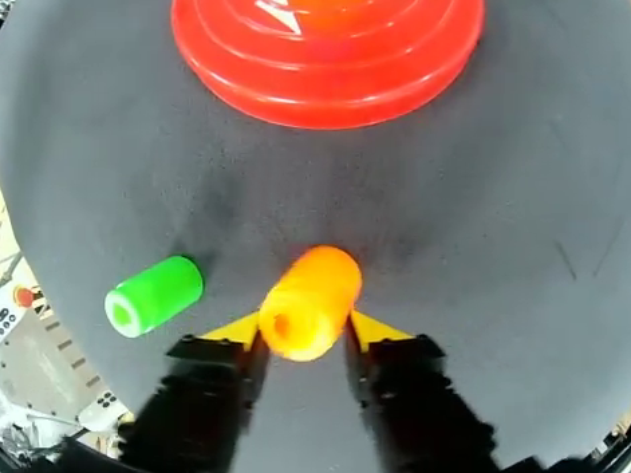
The distance between the lens and the point at column 330, row 441 is 16 cm.
Comparing the orange cylinder at pixel column 308, row 298 and the green cylinder at pixel column 154, row 295, the more distant object is the green cylinder.
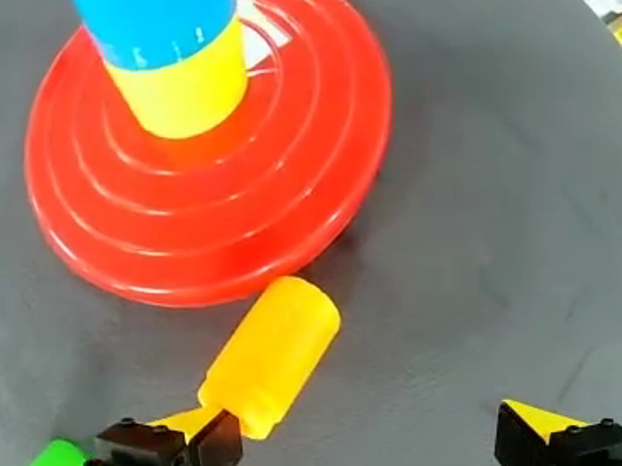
The distance between the lens and the orange cylinder at pixel column 272, row 358 is 11 cm.
Comparing the point at column 619, row 148 and the point at column 317, row 102, the more distant object is the point at column 619, row 148.
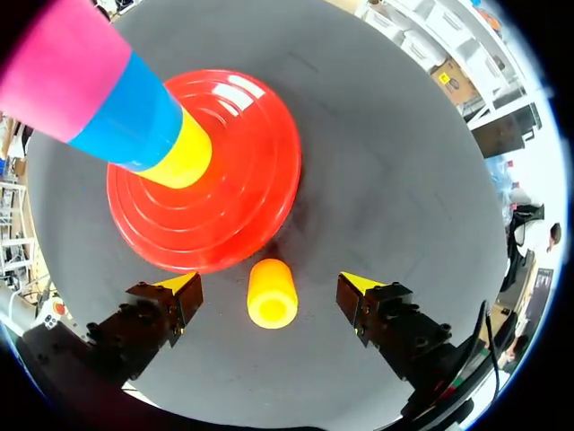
The distance between the lens and the point at column 369, row 338 is 6 cm.
Comparing the orange cylinder at pixel column 271, row 293 and the point at column 156, row 185, the more distant object is the point at column 156, row 185.
